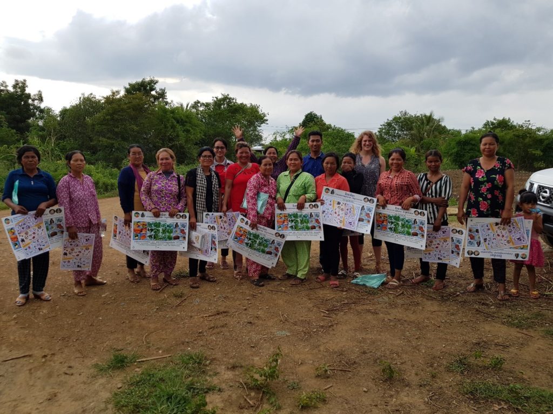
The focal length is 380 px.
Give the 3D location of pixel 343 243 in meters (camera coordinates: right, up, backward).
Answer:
(0.95, -0.52, -5.42)

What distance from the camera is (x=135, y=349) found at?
139 inches

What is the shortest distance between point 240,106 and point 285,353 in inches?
1360

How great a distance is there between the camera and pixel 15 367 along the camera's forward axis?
3.33 meters

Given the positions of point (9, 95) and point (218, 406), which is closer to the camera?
point (218, 406)

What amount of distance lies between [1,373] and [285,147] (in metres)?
18.4

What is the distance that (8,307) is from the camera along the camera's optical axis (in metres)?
4.52

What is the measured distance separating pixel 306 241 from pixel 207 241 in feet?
4.35

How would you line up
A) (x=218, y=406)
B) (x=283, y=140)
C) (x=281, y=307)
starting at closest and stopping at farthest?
(x=218, y=406) → (x=281, y=307) → (x=283, y=140)

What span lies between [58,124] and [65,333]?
26.7 m

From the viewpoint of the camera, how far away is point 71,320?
4191 mm

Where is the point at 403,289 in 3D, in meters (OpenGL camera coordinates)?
(1.62, -1.05, -4.88)

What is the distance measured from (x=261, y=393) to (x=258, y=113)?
117 ft

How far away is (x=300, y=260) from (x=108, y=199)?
1189 centimetres

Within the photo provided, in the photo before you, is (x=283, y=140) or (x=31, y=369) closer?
(x=31, y=369)

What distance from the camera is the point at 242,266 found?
588 centimetres

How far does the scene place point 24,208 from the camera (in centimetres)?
435

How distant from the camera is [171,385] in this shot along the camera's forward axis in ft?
9.50

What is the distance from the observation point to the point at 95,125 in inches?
932

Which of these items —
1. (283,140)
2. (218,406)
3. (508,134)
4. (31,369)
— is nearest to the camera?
(218,406)

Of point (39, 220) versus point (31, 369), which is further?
point (39, 220)

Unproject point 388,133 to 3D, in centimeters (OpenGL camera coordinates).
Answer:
(1208, 794, -4109)

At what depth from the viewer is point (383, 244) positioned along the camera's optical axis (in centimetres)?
805
